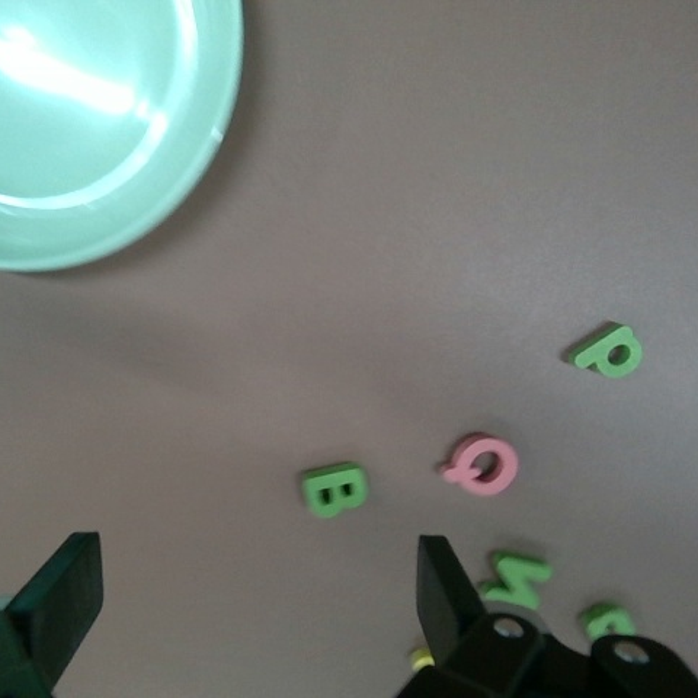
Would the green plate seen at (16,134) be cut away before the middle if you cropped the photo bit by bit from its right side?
No

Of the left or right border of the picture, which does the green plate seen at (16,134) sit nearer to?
Left

